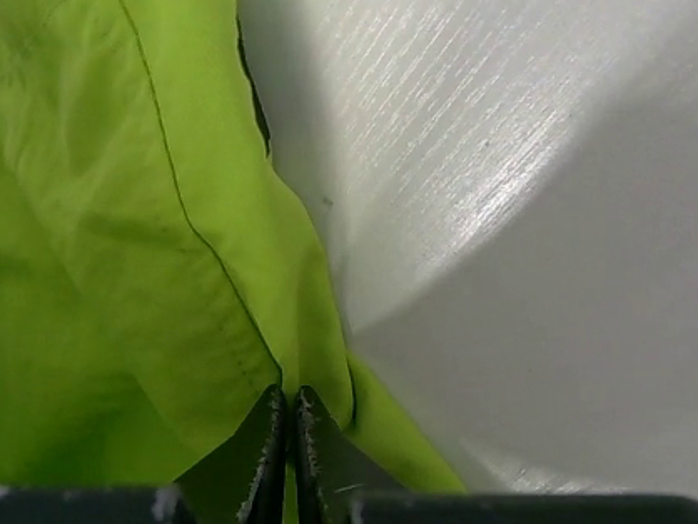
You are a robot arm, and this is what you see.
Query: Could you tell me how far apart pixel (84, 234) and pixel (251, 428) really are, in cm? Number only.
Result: 8.5
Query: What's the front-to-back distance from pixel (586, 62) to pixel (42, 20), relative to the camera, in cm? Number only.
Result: 4.7
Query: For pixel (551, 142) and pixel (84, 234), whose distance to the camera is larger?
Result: pixel (84, 234)
